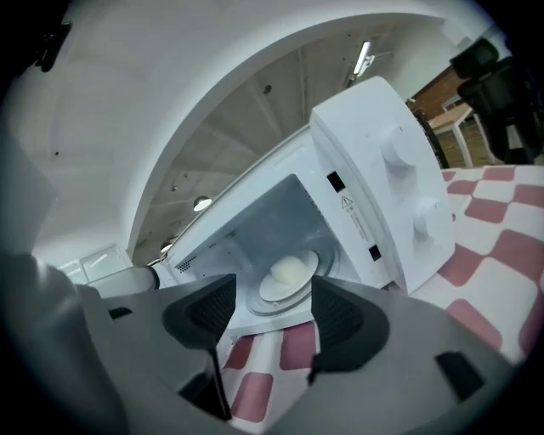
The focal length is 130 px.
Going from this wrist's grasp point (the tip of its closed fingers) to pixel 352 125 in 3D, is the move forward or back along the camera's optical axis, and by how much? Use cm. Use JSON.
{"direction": "back", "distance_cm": 2.1}

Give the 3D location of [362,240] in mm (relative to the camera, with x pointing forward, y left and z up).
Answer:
(132, -106, -30)

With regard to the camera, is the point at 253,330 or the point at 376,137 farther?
the point at 253,330

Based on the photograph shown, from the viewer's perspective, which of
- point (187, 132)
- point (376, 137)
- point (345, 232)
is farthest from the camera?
point (187, 132)

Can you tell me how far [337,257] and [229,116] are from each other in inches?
146.62

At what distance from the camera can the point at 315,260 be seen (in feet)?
0.830

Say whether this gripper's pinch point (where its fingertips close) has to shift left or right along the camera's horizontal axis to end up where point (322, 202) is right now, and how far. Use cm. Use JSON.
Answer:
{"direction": "right", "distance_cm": 6.1}

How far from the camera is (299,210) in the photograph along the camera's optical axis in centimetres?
39.5

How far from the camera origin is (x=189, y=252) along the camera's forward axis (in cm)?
18.7

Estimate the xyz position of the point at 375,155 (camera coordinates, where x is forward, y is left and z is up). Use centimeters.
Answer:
(8.6, -8.7, 5.1)

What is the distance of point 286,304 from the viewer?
197 millimetres

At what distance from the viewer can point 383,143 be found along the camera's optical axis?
0.080 metres

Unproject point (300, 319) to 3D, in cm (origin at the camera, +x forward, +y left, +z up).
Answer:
(17.3, -4.5, -17.1)

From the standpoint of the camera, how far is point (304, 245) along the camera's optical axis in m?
0.387

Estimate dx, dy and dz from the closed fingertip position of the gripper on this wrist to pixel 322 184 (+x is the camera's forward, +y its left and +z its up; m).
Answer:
(0.025, -0.061, 0.086)

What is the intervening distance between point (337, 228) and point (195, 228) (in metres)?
0.192

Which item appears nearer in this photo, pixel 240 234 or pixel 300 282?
pixel 300 282

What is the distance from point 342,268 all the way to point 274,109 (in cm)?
449.6

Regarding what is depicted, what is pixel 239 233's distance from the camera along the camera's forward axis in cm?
44.6

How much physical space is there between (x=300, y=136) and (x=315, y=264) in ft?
0.746

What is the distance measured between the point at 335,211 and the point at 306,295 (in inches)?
5.99

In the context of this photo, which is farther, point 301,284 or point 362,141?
point 301,284

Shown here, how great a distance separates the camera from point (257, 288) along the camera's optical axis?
307 millimetres

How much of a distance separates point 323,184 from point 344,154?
4.1 cm

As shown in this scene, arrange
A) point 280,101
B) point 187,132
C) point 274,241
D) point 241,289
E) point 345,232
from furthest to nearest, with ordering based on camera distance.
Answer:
point 280,101 > point 187,132 > point 274,241 > point 241,289 > point 345,232

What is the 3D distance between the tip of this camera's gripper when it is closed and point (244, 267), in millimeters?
335

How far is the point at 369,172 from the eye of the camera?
0.091 metres
